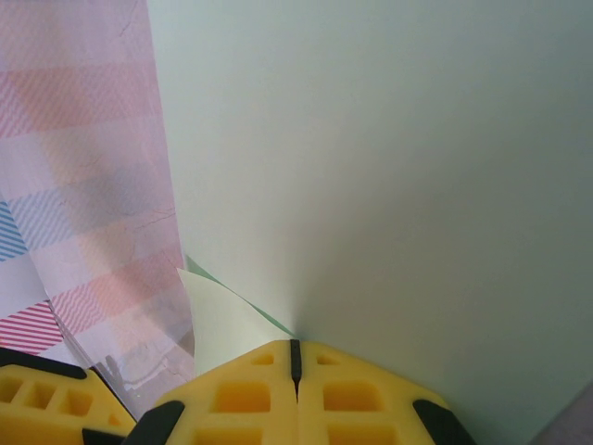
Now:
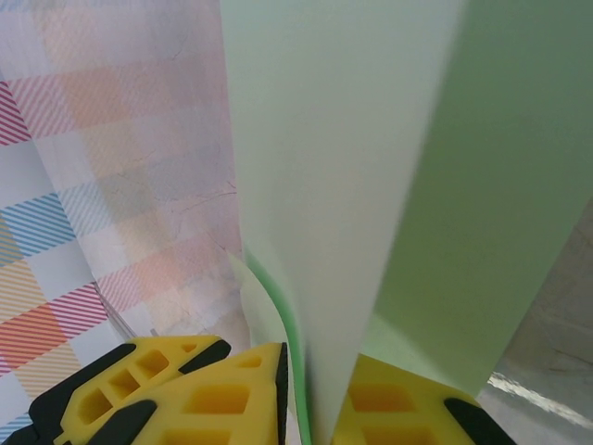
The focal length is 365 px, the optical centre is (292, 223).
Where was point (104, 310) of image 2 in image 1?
[59, 330]
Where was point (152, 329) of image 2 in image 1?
[107, 355]
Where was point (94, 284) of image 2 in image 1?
[48, 302]
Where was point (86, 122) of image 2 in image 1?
[33, 127]
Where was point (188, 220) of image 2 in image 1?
[142, 238]
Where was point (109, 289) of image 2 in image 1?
[64, 309]
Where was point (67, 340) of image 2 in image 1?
hidden
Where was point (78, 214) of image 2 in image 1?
[29, 227]
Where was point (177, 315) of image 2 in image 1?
[133, 341]
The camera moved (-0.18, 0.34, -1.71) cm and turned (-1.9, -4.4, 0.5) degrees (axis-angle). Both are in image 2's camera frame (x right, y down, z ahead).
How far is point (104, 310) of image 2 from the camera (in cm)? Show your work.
Match in image 1: (59, 330)
Lens distortion: small
Corrected for the turn = (59, 330) rotated by (1.9, 4.4, -0.5) degrees = (99, 314)
Shift in x = 99 - 104 = -5 px, too small to triangulate
Depth ~ 69.1 cm
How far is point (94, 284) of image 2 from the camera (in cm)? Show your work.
Match in image 1: (48, 302)
Lens distortion: small
Corrected for the turn = (48, 302) rotated by (1.9, 4.4, -0.5) degrees = (89, 288)
Shift in x = 89 - 94 = -5 px, too small to triangulate
Depth ~ 67.0 cm
